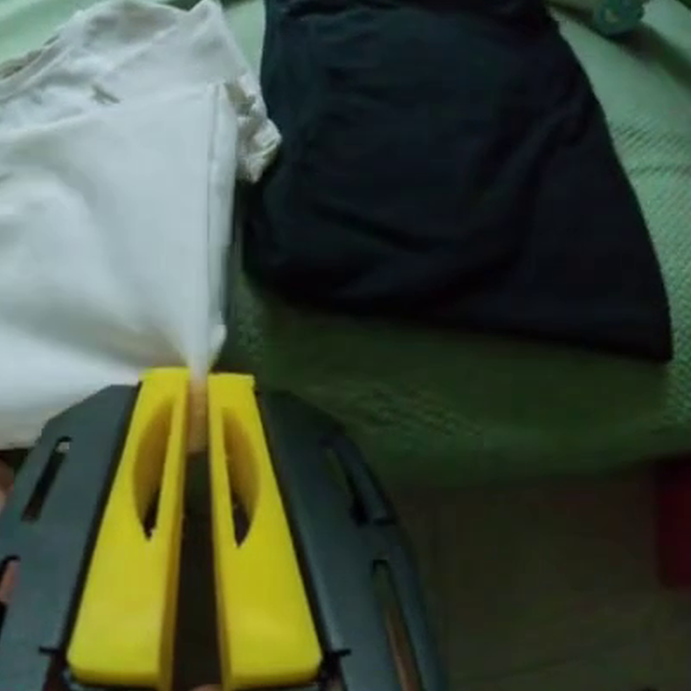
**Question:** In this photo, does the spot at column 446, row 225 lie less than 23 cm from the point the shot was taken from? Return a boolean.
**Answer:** False

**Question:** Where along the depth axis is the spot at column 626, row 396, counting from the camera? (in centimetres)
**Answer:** Around 33.6 cm

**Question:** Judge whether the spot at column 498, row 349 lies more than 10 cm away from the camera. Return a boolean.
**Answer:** True

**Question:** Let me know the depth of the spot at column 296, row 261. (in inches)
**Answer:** Around 11.0 in

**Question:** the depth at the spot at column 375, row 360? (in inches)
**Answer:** Around 11.8 in

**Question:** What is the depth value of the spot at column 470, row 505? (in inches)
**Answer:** Around 30.9 in

